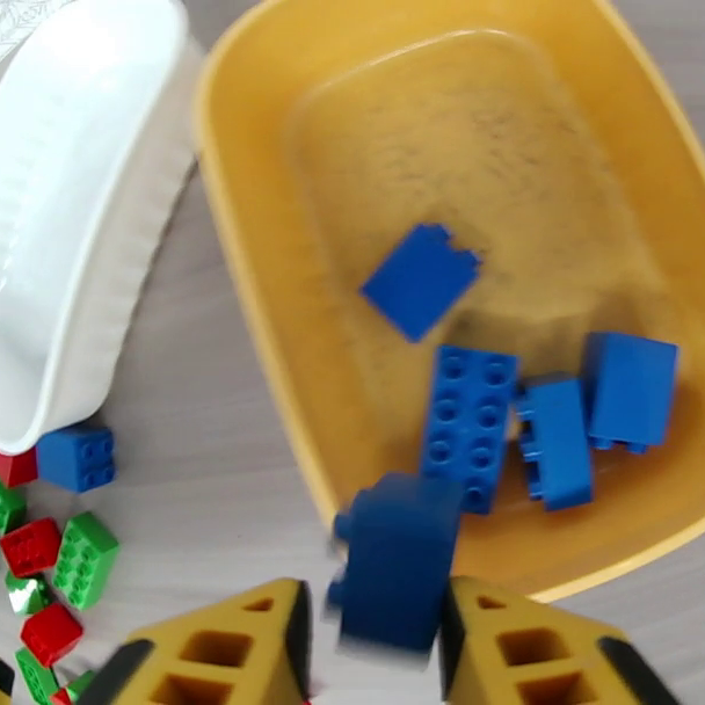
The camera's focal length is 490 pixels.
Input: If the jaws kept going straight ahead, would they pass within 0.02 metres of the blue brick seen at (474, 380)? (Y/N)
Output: N
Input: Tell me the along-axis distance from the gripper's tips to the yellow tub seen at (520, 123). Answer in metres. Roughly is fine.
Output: 0.16 metres
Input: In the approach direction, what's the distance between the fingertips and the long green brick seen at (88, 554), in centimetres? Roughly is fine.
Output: 9 centimetres
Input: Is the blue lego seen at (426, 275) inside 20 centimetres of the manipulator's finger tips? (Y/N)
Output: Y
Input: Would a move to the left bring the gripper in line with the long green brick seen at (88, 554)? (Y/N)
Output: Y
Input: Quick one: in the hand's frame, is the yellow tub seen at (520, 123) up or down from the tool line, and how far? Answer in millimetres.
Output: up by 89 millimetres
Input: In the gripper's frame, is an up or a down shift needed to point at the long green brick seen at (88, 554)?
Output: down
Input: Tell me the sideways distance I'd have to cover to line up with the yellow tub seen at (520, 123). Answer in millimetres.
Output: right by 59 millimetres
